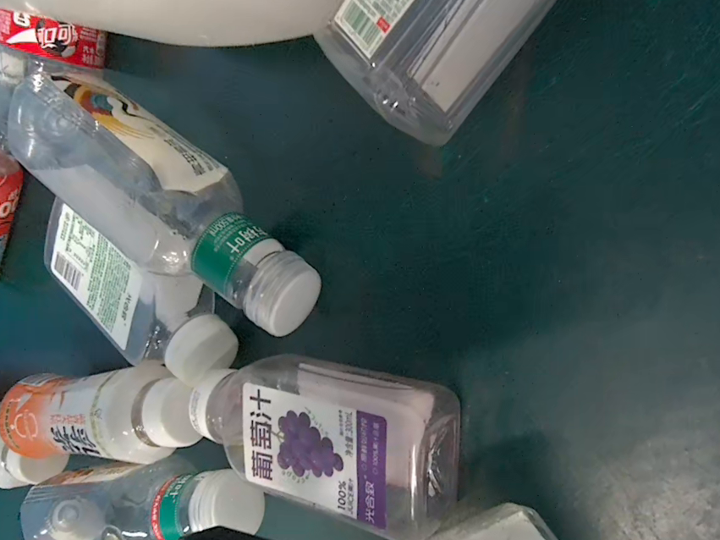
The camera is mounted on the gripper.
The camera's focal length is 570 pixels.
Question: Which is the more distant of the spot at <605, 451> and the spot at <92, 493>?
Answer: the spot at <92, 493>

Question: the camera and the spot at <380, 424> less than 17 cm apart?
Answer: no

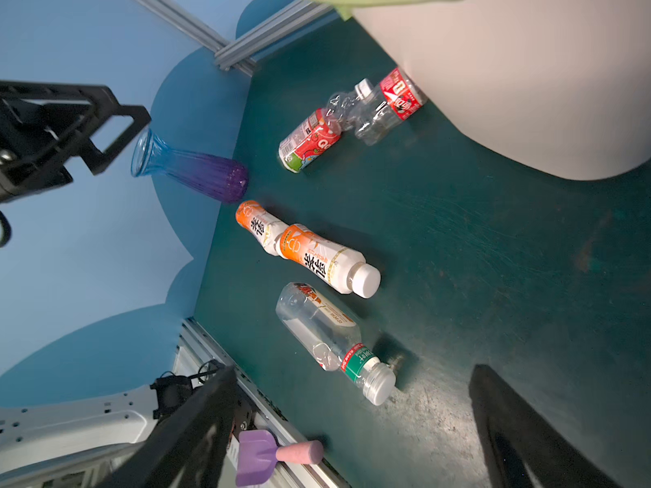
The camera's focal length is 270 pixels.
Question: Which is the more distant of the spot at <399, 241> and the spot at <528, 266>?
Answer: the spot at <399, 241>

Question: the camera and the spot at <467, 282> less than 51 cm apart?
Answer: yes

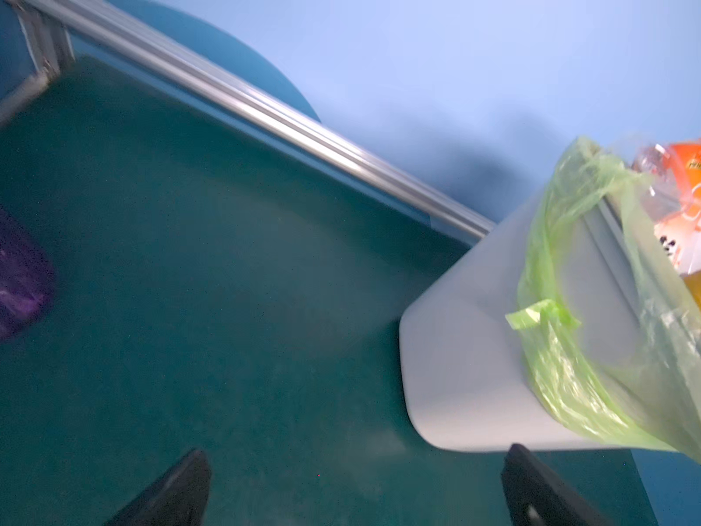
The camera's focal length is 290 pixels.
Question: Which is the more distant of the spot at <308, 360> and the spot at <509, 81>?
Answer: the spot at <509, 81>

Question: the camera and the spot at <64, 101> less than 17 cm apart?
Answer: no

